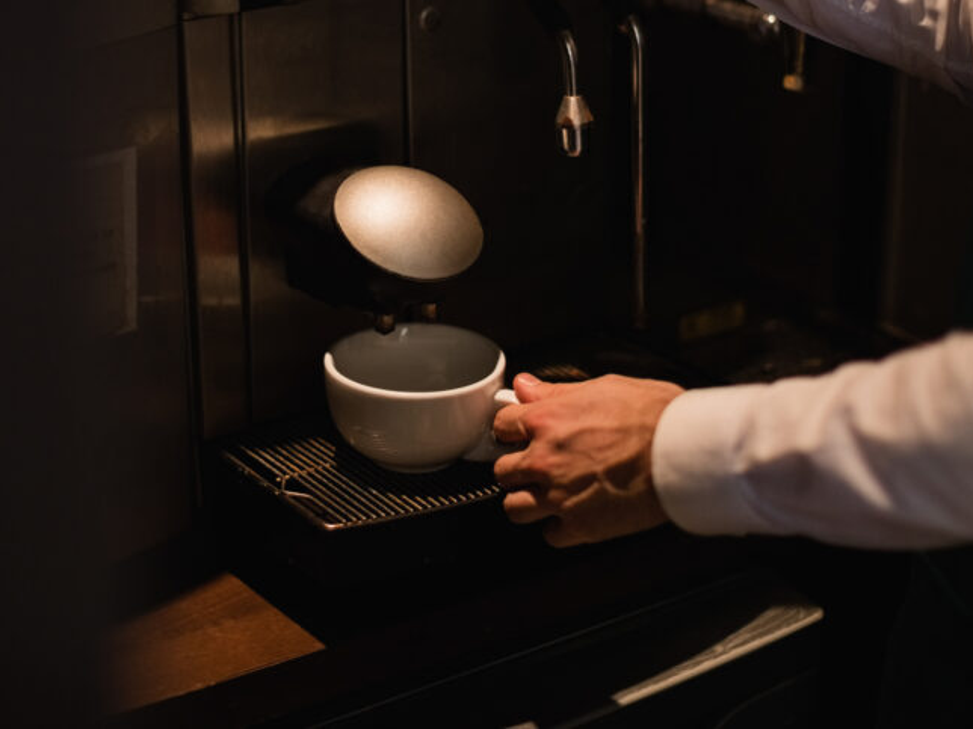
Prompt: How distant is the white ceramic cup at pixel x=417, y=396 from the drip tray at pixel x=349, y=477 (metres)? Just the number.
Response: 0.07

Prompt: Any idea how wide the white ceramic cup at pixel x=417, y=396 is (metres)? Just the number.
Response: 0.10

